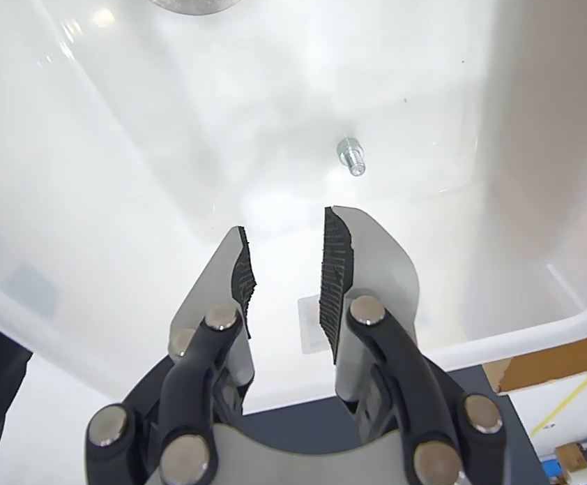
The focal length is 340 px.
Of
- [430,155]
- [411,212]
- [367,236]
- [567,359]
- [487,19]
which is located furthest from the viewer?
[567,359]

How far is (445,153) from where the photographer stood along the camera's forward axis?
175 mm

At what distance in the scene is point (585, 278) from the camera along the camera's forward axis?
0.12m

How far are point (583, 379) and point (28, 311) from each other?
3558mm

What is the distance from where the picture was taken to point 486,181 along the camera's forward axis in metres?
0.18

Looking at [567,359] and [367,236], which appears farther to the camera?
[567,359]

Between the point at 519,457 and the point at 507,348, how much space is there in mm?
859

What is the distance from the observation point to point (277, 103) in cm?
15.2

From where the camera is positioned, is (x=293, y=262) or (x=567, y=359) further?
(x=567, y=359)

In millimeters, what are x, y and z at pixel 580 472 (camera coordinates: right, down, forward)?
(3955, 3207, 4186)

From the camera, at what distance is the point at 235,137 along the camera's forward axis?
16.3 cm

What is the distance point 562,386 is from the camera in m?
2.55

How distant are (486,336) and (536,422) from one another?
4421mm

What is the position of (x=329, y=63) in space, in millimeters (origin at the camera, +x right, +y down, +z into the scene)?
(14, -77, 141)

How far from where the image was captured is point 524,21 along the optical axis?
118 millimetres

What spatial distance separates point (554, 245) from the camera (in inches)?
5.29

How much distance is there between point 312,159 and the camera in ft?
0.57

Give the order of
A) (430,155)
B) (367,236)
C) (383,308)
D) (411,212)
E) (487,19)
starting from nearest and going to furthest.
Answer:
(383,308) < (367,236) < (487,19) < (430,155) < (411,212)

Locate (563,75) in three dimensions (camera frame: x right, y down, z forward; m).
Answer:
(0.094, -0.059, 0.106)

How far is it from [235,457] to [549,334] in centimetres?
13.3

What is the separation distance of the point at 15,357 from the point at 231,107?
920 mm

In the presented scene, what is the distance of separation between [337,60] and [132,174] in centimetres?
11.5

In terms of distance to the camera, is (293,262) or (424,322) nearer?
(424,322)
